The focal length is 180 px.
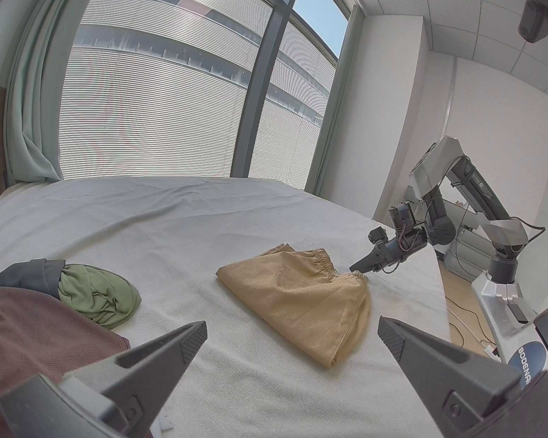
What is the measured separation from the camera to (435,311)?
0.34 metres

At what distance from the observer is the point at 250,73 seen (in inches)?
51.29

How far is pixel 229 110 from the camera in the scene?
133.2 centimetres

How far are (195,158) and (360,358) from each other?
1.45 metres

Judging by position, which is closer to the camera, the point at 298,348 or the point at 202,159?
the point at 298,348

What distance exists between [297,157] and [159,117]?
54.54 inches

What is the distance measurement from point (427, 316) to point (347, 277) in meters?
0.26

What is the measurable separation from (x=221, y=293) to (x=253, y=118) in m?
1.45

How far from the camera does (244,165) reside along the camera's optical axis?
151.7 cm

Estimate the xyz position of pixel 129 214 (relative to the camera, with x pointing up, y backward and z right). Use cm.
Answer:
(1.9, -47.2, -43.2)

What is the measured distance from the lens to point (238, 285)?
0.30 m

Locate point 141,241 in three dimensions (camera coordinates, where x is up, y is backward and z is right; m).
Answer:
(-0.048, -0.377, -0.311)

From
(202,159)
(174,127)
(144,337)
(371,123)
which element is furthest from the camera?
(371,123)

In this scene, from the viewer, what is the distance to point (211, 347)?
20.7 cm

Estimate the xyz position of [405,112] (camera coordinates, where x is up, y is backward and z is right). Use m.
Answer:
(1.179, -1.529, 1.383)

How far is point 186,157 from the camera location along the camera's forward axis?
4.016 feet

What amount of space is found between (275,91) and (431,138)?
2.14m

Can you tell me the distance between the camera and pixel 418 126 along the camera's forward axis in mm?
1932

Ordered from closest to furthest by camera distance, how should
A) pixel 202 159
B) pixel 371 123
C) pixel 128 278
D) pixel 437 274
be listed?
pixel 128 278 → pixel 437 274 → pixel 202 159 → pixel 371 123

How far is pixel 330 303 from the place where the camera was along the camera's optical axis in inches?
10.72

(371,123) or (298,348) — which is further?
(371,123)

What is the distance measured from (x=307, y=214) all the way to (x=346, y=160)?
1483 millimetres

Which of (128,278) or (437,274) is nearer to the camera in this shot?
(128,278)
